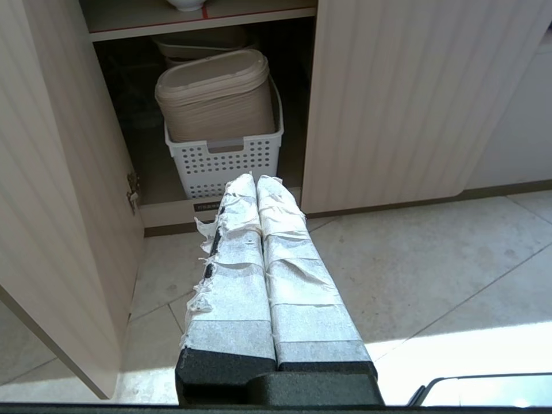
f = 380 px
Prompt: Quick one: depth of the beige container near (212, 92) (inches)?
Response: Approx. 29.3 inches.

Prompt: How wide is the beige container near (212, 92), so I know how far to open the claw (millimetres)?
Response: Approx. 229 millimetres.

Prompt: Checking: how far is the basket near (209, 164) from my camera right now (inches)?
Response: Approx. 33.4 inches.

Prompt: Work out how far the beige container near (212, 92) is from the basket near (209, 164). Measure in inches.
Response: Approx. 6.6 inches.

